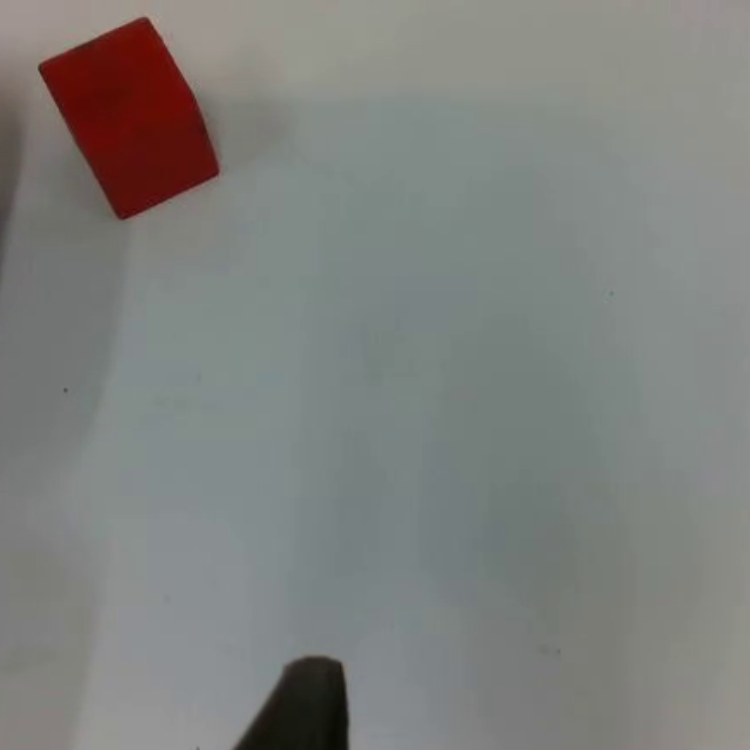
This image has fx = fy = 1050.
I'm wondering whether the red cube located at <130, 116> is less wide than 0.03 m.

nope

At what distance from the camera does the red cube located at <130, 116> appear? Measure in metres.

0.412 m

